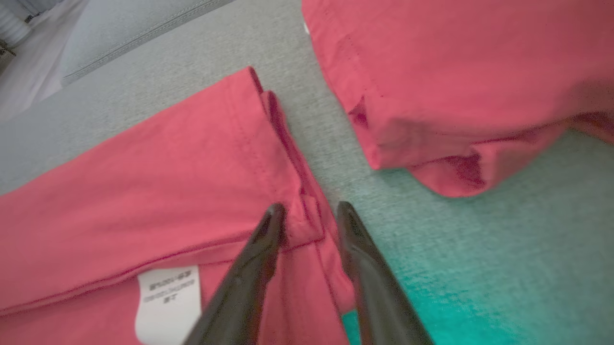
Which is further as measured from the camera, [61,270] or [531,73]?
[61,270]

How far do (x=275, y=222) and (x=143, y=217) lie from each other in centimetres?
7.0

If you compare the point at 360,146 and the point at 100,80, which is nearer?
the point at 360,146

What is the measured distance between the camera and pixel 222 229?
105 mm

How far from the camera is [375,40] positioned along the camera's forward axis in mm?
107

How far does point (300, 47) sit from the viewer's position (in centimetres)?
15.0

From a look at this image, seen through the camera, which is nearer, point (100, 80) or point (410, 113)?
point (410, 113)

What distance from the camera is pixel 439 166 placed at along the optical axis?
91 mm

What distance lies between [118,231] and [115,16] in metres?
0.464

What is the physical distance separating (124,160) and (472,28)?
173 millimetres

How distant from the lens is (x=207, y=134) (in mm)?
120

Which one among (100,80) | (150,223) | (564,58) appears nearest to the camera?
(564,58)

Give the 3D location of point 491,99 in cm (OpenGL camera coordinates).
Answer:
(6.0, 3.0, -7.5)

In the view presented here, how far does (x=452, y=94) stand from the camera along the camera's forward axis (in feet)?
0.263

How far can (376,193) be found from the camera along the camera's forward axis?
0.097m

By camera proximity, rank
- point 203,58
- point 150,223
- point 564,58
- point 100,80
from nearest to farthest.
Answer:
point 564,58, point 150,223, point 203,58, point 100,80

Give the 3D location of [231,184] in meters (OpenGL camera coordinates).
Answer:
(-0.035, 0.003, -0.110)

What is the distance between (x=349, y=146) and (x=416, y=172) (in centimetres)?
3.1

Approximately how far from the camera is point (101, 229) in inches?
4.60

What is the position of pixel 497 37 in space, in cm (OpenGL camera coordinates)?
(6.9, 5.6, -8.3)

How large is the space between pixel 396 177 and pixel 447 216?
2.4cm

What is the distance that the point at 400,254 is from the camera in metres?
0.086

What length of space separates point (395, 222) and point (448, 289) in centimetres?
2.8
